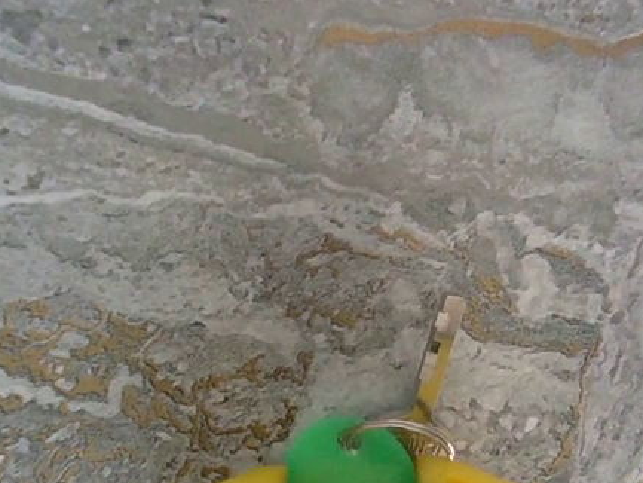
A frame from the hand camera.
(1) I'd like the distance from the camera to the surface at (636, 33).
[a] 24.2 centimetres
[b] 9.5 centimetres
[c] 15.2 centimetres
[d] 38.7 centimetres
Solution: b
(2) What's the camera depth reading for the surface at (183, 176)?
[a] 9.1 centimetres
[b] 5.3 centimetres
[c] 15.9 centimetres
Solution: a
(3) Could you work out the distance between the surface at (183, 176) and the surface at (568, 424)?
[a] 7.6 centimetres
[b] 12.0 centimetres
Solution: a
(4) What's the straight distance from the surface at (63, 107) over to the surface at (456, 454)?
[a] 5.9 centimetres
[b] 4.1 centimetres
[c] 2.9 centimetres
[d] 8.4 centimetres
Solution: d
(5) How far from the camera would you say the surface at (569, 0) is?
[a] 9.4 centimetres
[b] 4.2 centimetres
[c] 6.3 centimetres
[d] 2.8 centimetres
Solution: a
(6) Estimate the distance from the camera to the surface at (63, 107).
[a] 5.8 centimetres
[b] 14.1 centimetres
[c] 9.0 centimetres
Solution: c
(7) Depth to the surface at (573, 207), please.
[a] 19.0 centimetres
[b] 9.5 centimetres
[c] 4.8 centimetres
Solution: b
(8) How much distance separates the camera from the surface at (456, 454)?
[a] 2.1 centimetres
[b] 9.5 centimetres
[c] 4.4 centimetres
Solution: b
